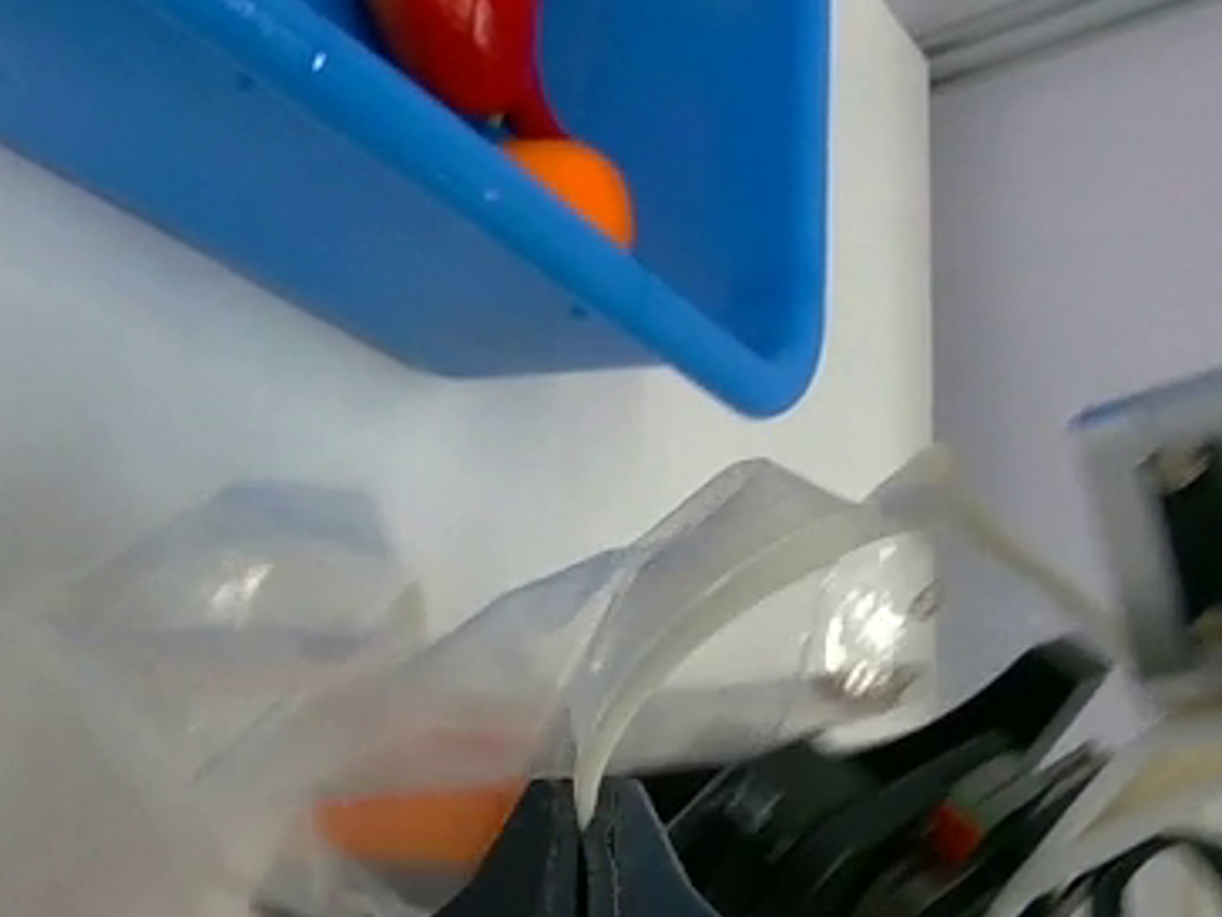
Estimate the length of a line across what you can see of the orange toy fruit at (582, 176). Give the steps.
Physical size ~ 4.0 cm
Opposite edges: (535, 138), (634, 219)
Apparent size = sqrt((634 - 535)**2 + (219 - 138)**2) = 128 px
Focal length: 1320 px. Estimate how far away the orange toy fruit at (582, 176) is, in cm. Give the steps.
Depth = focal length * physical size / apparent size = 1320 * 4.0 / 128 = 41.2 cm
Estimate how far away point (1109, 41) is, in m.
0.838
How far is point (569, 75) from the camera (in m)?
0.466
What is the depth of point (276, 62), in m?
0.239
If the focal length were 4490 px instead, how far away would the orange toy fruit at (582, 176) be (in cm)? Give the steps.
Depth = focal length * physical size / apparent size = 4490 * 4.0 / 128 = 140.3 cm
